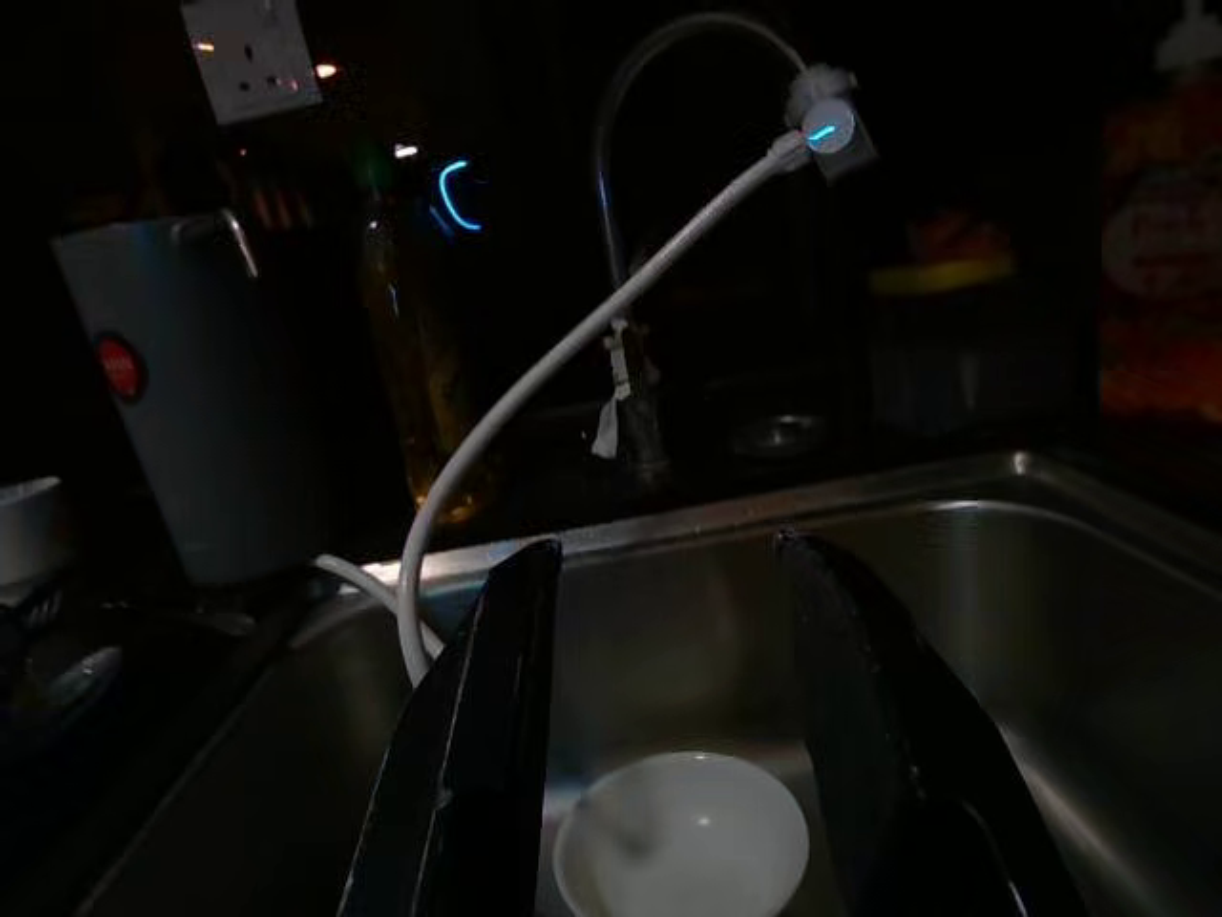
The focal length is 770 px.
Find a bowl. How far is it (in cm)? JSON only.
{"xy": [684, 831], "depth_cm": 51.1}
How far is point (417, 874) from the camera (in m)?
0.057
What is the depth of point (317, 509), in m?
0.550
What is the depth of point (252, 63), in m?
0.566
